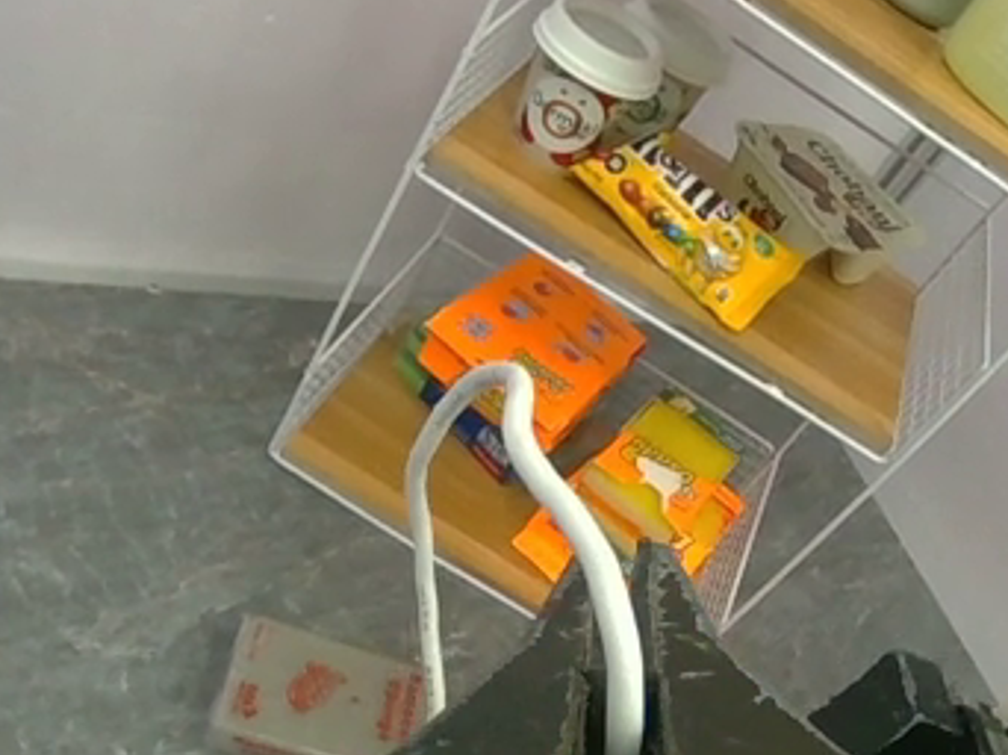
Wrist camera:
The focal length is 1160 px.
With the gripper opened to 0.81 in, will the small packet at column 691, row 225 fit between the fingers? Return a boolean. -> false
